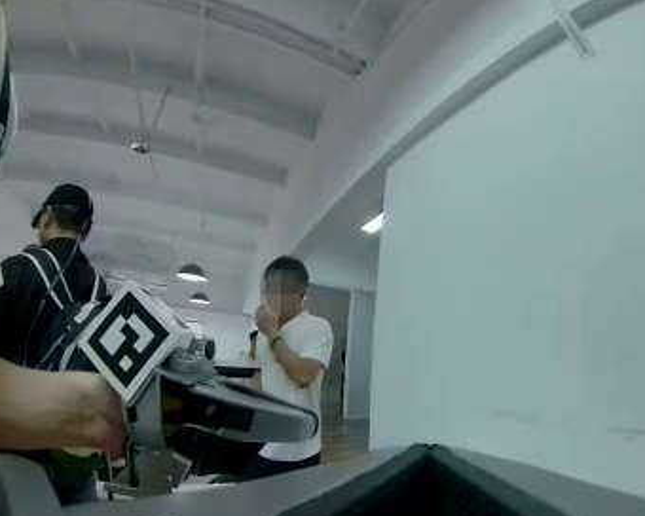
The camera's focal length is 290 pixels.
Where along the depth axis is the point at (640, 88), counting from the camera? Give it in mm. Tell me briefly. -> Close to 345 millimetres.
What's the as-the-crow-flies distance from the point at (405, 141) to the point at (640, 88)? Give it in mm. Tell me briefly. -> approx 987 millimetres
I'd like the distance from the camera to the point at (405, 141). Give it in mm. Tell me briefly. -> About 1285 millimetres from the camera.
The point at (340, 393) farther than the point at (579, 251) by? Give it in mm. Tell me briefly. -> Around 3926 millimetres, I think.
